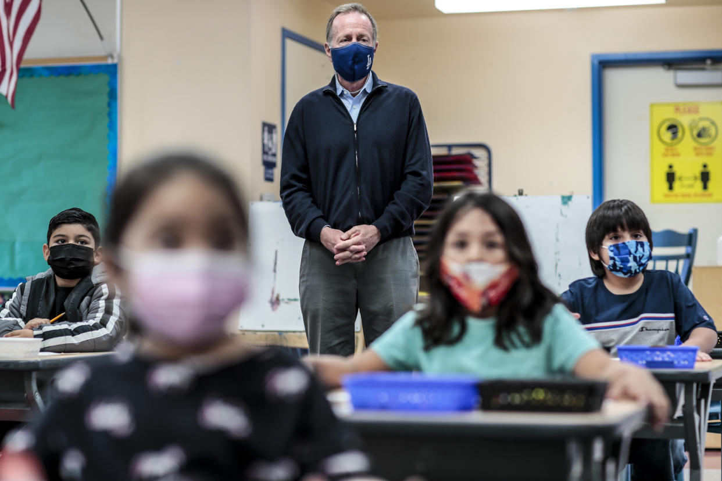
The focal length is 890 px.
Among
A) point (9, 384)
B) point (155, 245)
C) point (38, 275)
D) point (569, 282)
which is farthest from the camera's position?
point (569, 282)

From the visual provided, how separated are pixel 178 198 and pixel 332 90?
2.14 metres

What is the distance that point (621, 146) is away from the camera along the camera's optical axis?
6973 mm

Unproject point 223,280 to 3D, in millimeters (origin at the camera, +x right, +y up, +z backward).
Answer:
(-169, -49, -1099)

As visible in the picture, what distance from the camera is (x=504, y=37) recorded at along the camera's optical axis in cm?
709

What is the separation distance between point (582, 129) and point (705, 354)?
15.3 ft

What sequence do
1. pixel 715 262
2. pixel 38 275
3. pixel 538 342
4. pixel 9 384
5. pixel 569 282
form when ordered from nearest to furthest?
pixel 538 342, pixel 9 384, pixel 38 275, pixel 569 282, pixel 715 262

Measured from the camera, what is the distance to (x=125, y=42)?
5.57m

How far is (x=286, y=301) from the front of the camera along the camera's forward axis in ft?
17.9

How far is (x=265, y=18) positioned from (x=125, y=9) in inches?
34.5

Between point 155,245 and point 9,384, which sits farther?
point 9,384

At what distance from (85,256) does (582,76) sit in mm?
4753

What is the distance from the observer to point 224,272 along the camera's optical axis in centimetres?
110

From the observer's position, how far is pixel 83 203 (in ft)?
18.3

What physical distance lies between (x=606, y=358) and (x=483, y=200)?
15.1 inches

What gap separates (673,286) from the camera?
10.0 ft

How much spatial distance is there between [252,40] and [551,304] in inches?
158

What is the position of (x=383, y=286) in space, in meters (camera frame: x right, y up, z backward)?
(0.08, -0.15, -3.03)

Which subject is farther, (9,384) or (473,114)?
(473,114)

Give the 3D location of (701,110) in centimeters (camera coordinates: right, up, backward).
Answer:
(261, 100, -686)

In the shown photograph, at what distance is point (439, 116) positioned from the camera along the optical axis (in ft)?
23.6

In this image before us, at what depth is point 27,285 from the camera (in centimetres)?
342

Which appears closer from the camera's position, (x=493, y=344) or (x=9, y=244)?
(x=493, y=344)
